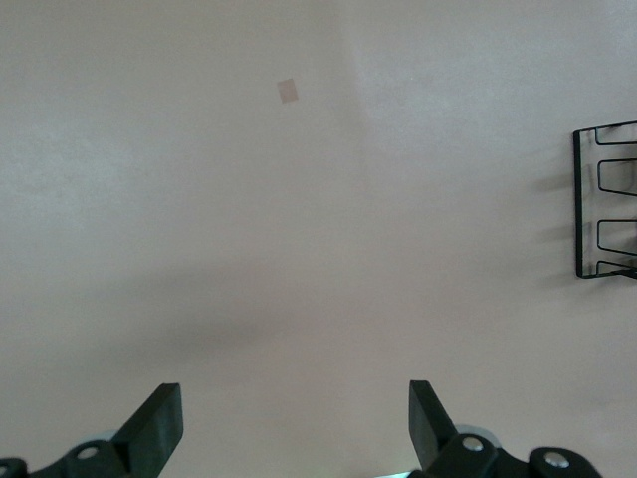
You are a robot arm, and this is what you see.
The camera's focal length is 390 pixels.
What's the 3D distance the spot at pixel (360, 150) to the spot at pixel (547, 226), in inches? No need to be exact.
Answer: Around 12 inches.
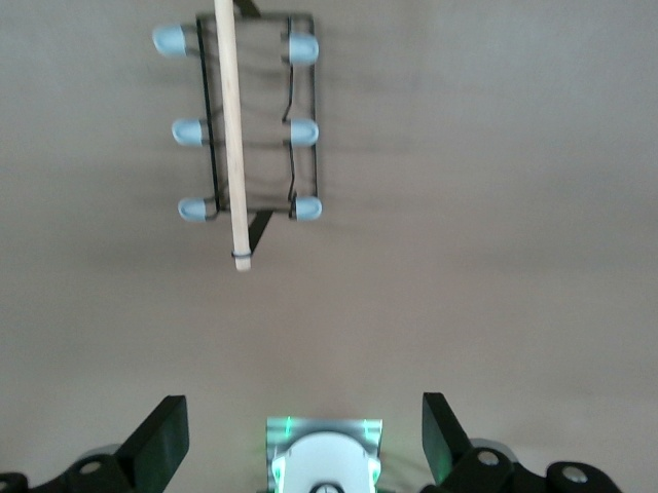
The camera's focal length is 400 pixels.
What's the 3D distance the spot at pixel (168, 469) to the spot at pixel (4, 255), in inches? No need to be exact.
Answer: Around 23 inches.
